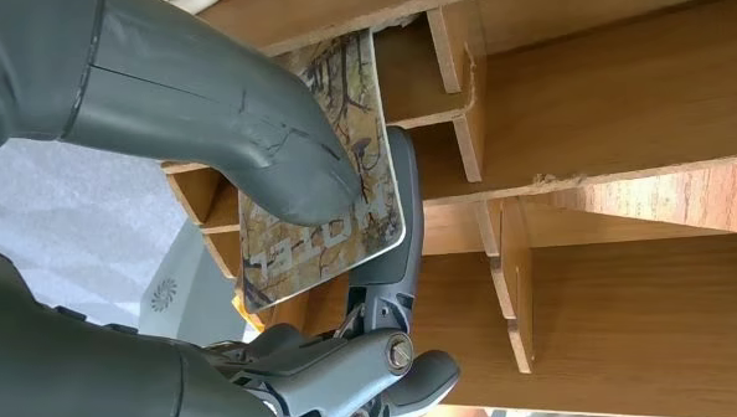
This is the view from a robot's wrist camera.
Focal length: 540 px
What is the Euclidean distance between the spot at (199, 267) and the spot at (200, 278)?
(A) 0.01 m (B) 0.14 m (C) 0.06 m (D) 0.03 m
D
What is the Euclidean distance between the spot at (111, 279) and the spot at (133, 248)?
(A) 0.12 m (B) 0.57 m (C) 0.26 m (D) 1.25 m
B
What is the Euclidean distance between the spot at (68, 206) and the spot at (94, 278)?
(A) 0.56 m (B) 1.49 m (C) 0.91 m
C
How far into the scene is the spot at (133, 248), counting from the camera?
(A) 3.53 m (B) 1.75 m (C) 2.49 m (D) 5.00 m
C
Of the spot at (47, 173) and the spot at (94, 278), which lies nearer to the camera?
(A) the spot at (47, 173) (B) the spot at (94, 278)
A
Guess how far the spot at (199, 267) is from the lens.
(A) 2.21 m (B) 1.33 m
B
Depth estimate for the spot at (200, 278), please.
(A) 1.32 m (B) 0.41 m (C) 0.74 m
A
